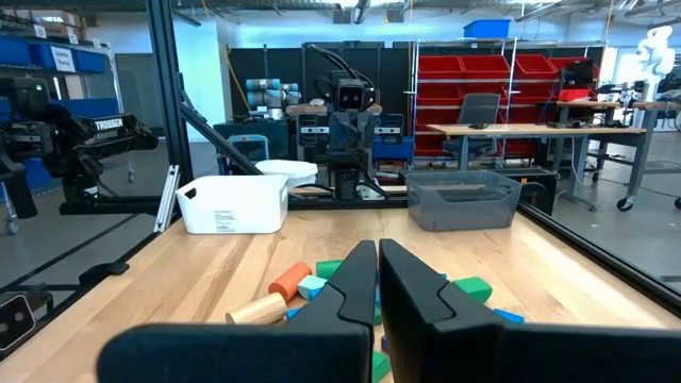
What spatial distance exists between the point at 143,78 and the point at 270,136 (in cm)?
271.7

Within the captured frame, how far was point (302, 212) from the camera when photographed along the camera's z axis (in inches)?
29.53

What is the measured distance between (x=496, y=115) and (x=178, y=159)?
3.786m

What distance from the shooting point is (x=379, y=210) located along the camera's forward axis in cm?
75.8

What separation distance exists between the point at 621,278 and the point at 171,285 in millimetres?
607

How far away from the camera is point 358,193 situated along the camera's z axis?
2.587 feet

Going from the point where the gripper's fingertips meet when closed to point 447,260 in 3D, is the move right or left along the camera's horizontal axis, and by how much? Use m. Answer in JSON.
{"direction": "right", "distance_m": 0.149}

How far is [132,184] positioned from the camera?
4147mm

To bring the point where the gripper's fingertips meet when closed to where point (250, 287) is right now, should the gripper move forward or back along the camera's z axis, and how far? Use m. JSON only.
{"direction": "forward", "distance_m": 0.349}

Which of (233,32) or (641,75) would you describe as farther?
(233,32)

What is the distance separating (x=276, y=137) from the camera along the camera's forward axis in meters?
2.798

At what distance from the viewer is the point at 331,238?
0.609 m

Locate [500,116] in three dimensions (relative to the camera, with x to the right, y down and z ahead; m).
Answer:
(1.905, -0.943, 4.159)

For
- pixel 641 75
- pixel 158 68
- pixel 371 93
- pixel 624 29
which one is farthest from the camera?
pixel 624 29

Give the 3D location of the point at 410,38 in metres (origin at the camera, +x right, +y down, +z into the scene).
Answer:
(0.902, -2.094, 4.627)

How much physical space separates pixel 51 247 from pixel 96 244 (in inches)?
11.94

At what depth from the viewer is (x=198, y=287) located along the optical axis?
18.08 inches

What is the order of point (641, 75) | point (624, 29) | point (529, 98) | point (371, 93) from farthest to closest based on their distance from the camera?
1. point (624, 29)
2. point (529, 98)
3. point (641, 75)
4. point (371, 93)

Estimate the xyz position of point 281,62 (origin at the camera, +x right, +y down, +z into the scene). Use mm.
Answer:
(-798, -1709, 4452)

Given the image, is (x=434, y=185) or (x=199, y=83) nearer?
(x=434, y=185)

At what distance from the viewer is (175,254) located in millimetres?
556

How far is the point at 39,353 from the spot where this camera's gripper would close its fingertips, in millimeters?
418

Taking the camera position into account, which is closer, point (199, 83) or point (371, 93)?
point (371, 93)

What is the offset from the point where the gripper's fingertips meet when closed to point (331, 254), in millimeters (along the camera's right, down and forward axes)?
(-29, 77, 440)

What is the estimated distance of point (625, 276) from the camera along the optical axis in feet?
1.498

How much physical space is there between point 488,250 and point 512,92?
415.9 cm

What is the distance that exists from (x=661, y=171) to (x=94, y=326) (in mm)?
4192
